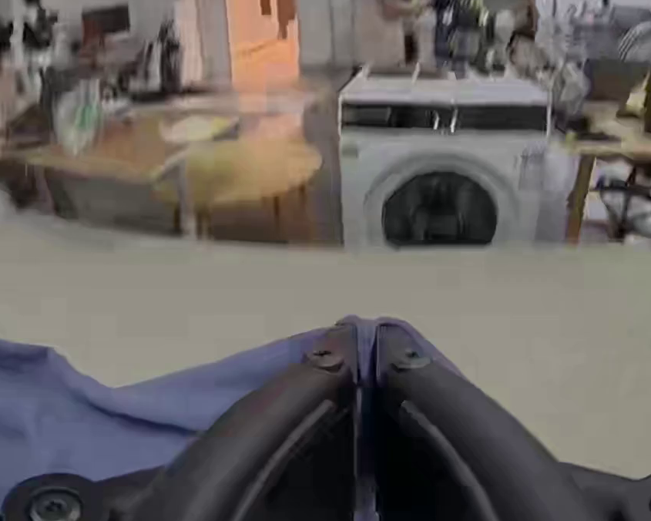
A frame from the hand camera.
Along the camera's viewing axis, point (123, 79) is 3708 millimetres out.
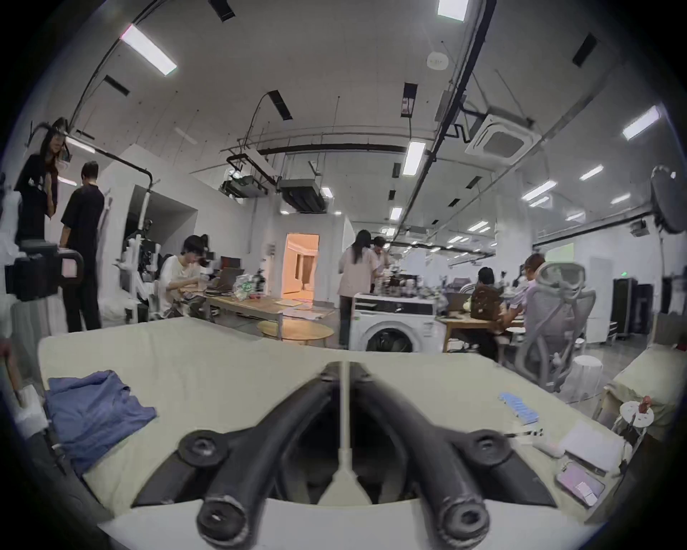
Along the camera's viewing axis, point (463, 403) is 509 millimetres out.
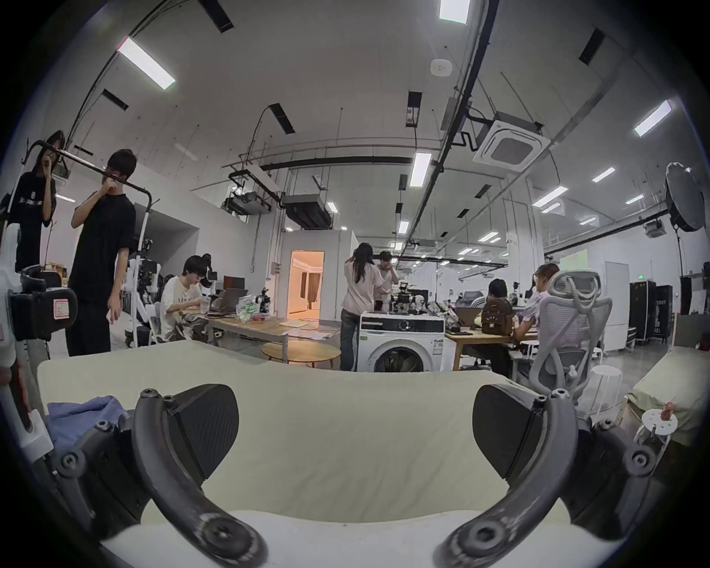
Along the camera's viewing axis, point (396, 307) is 2613 millimetres out.
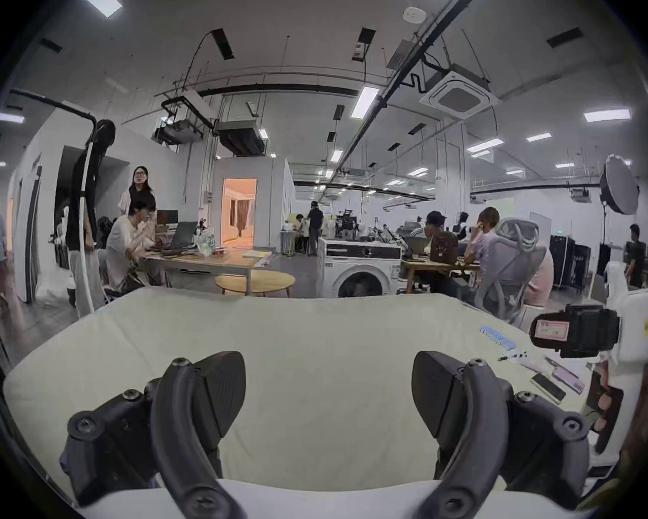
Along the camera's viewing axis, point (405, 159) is 7354 millimetres out.
